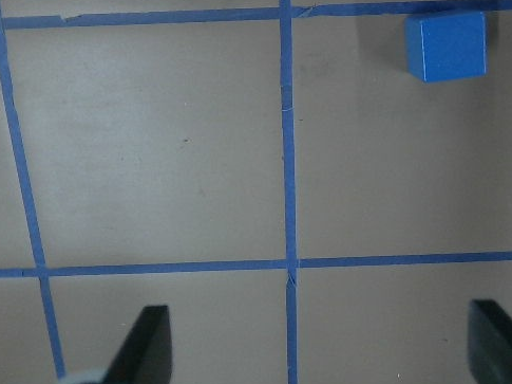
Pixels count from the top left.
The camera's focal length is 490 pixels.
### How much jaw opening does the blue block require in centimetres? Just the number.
6.3

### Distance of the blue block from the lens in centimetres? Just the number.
37.4

